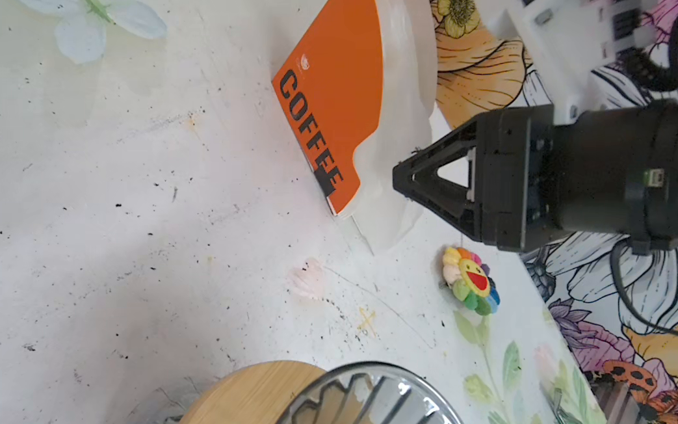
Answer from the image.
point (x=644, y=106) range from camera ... 23.5 centimetres
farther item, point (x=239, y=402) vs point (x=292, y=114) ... point (x=292, y=114)
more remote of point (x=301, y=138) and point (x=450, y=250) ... point (x=450, y=250)
